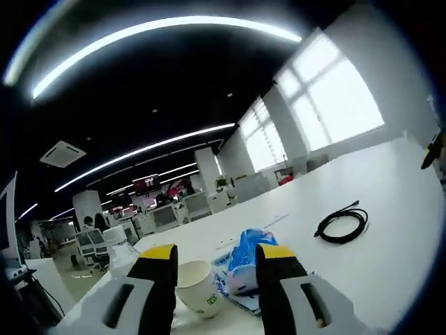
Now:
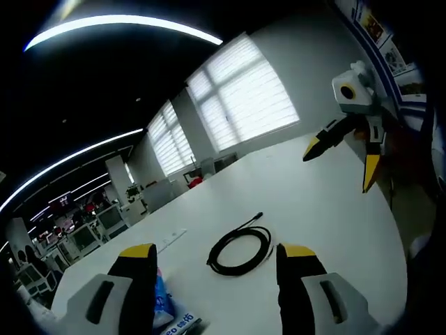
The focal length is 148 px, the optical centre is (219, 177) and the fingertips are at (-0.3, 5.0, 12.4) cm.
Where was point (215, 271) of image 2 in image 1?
[324, 239]
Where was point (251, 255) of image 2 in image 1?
[352, 229]
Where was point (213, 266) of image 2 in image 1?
[321, 236]
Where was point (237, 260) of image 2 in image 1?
[341, 232]
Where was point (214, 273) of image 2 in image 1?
[322, 242]
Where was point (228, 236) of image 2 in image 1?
[331, 216]
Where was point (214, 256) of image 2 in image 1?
[322, 229]
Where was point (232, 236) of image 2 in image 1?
[334, 216]
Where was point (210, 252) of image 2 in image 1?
[318, 226]
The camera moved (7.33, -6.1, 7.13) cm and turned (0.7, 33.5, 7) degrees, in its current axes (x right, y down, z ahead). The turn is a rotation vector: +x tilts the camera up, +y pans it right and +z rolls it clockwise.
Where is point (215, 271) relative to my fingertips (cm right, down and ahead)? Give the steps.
In image 1: (324, 239)
Lens distortion: too large to triangulate
Estimated depth ≈ 22.7 cm
Right of the camera ≈ -0.7 cm
Down from the camera ≈ 16.7 cm
Offset = (right, down, depth) - fingertips = (-0.7, 16.7, 22.7) - (-0.3, 5.0, 12.4) = (-0.4, 11.7, 10.3) cm
Would closing now pinch that exact spot? no
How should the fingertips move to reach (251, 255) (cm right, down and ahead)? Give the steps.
In image 1: (352, 229)
Lens distortion: large, but it has little effect on this depth
Without the rotation = (352, 229) rotated by (-0.7, -33.5, -7) degrees = (245, 210)
Parallax in y = 210 - 255 = -45 px
Pixels from centre = 210 - 177 = 33 px
Depth = (focal length * move down - pixels from centre * move ahead) / parallax = (148 * (-6.1) - 33 * 7.13) / (-45) = (-902.8 - 235.29) / (-45) = -1138.09 / (-45) = 25.3 cm
Right of the camera ≈ 6.1 cm
Down from the camera ≈ 15.1 cm
Offset = (right, down, depth) - fingertips = (6.1, 15.1, 25.3) - (-0.3, 5.0, 12.4) = (6.4, 10.1, 12.9) cm
Would closing now pinch that exact spot? no
